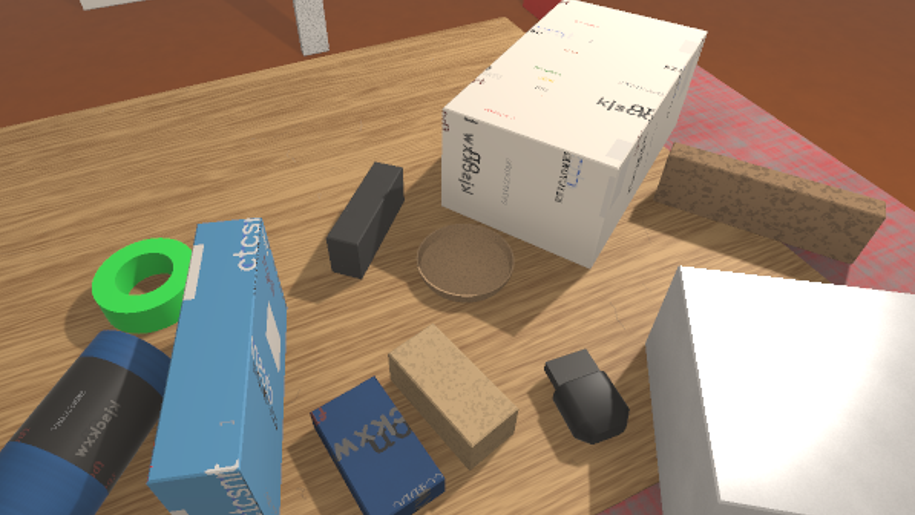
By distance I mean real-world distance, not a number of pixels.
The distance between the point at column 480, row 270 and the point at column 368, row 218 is 7 cm.
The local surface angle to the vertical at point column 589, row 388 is 90 degrees.
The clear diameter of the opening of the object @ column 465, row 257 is 6 cm.
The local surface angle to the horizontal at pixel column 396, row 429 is 0 degrees.
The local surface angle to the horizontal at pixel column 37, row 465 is 17 degrees.
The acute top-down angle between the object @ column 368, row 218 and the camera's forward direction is 15 degrees.
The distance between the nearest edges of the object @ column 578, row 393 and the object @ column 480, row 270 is 5 cm.
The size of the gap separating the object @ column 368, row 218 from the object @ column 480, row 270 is 3 cm.
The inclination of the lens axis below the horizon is 48 degrees.
